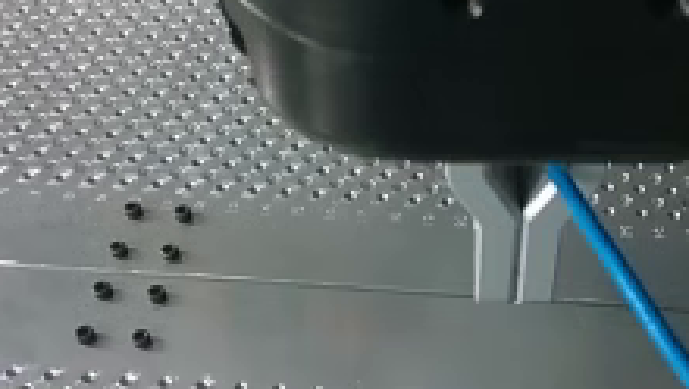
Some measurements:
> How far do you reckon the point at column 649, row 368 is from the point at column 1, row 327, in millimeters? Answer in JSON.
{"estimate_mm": 352}
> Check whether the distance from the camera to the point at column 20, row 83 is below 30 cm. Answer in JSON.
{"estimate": false}
